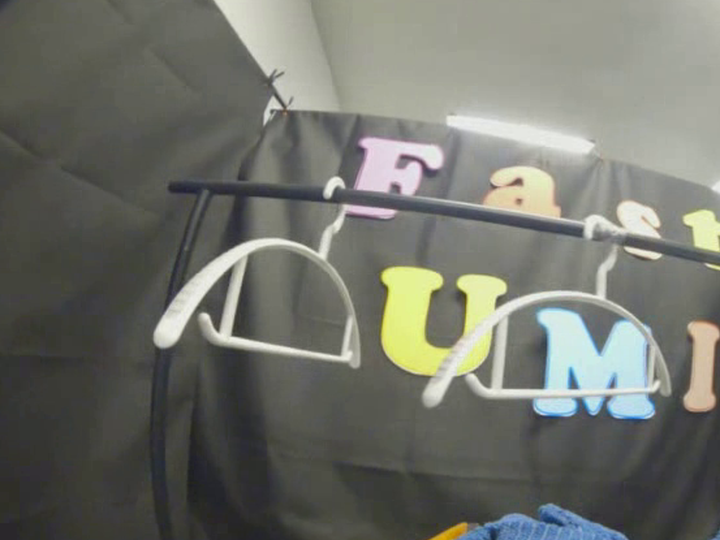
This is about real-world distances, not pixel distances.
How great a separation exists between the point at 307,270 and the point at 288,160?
0.476 meters

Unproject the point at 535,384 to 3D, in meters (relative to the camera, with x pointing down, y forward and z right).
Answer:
(0.323, 0.923, 0.426)

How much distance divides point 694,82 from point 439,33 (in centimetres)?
148.4

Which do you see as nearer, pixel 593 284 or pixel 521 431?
pixel 521 431

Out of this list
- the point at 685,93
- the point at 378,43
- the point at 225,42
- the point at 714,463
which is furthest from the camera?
the point at 378,43

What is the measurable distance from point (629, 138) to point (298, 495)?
9.398ft

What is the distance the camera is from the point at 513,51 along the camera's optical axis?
198.1 centimetres

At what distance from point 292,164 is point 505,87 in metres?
1.719

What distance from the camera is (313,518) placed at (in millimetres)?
819

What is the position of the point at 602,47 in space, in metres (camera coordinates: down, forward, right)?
(-1.427, 1.666, 1.163)

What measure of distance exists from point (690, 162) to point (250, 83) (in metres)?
2.718

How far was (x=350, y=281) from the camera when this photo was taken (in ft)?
3.696

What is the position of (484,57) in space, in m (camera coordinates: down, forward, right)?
(-1.463, 2.118, 0.635)

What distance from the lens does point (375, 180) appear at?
1296 mm

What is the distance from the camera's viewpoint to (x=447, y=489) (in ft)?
2.645

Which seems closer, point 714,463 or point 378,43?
point 714,463

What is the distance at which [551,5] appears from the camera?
1.545 meters

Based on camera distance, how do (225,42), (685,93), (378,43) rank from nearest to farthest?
(225,42)
(685,93)
(378,43)

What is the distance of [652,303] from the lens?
970mm

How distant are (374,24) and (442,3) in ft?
1.501

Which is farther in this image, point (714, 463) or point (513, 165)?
point (513, 165)

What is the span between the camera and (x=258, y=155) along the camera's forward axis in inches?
54.14

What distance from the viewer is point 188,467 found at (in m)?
0.937
